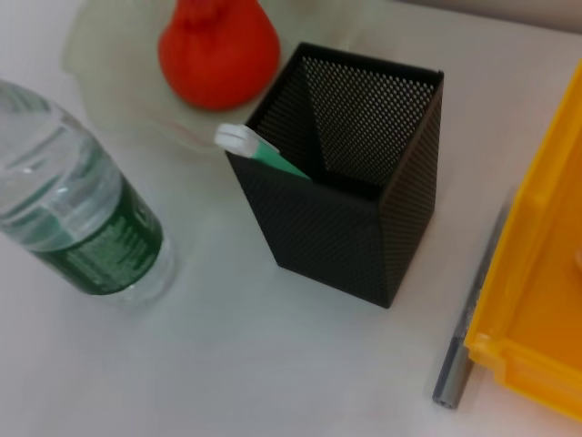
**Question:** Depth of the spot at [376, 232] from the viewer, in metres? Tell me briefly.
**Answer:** Roughly 0.228 m.

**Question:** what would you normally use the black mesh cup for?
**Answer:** It's normally used to hold pens and other small desk items.

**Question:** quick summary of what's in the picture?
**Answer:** A white surface holds a black mesh holder with a green and white item in it, a clear bottle with a green label, a red object on a pale green piece, a grey pen-like stick and part of a yellow bin.

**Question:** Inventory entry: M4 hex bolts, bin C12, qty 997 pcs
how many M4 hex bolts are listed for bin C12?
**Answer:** 997 pcs

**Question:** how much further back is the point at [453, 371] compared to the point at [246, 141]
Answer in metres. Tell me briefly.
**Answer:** It's 0.048 m deeper.

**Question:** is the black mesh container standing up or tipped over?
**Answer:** It's standing upright.

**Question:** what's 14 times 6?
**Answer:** 14 times 6 is 84.

